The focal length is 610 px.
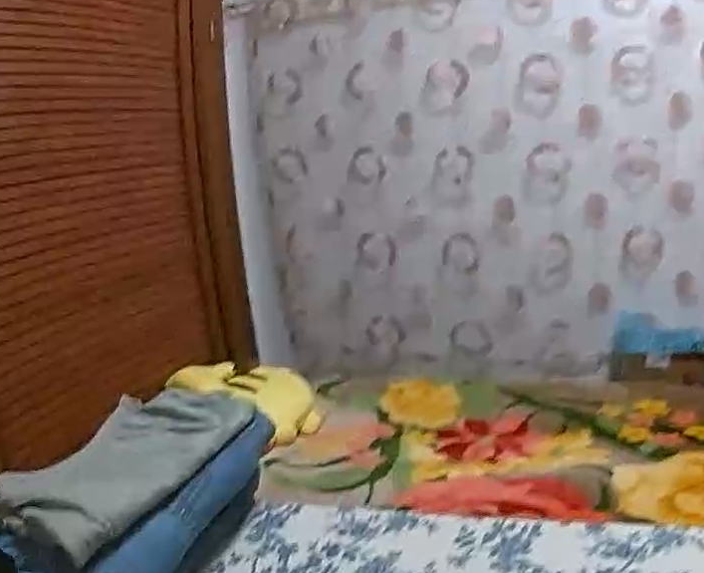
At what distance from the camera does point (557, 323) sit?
207.2 centimetres

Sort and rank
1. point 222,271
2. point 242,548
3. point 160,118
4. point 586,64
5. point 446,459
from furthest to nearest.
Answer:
point 586,64 > point 222,271 > point 160,118 > point 446,459 > point 242,548

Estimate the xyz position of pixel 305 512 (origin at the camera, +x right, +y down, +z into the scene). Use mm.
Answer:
(-47, 203, 540)

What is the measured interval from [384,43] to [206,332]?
1289 millimetres

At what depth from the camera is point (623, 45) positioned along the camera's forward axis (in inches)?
71.75

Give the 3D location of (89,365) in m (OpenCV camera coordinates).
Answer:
(-0.514, 0.124, 1.122)

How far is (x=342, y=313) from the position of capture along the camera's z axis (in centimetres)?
242.7

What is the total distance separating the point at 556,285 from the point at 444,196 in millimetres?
499

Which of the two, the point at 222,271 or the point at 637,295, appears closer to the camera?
the point at 222,271

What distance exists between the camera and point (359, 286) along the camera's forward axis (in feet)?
7.77

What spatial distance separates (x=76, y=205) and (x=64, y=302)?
184 mm

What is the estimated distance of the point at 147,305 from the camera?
1.29m

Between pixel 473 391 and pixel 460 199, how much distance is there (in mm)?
860

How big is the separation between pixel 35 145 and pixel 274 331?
5.277 ft

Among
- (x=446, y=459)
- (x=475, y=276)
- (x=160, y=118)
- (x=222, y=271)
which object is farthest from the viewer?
(x=475, y=276)

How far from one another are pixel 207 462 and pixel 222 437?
28 millimetres

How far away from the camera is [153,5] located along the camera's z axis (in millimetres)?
1278

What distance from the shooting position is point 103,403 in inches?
45.03

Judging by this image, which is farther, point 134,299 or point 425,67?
point 425,67

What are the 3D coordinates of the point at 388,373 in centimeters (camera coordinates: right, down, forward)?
(14.2, 33.4, 238.0)

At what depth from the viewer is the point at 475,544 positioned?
446 mm

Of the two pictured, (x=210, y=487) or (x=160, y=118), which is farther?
(x=160, y=118)

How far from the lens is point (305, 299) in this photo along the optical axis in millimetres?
2486
